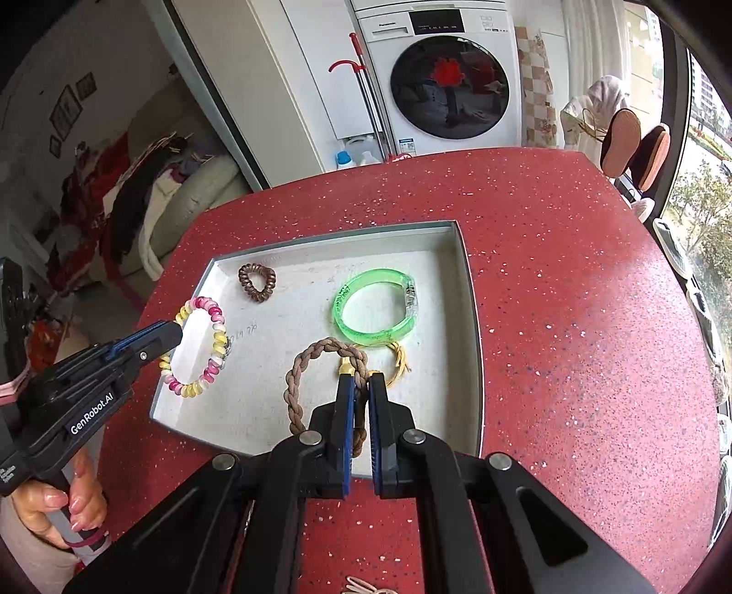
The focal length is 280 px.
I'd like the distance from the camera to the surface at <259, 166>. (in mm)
1010 millimeters
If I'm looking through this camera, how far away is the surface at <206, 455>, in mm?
214 millimeters
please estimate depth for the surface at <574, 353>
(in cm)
17.5 centimeters
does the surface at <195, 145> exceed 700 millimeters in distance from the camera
yes
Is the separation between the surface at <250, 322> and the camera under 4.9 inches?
no
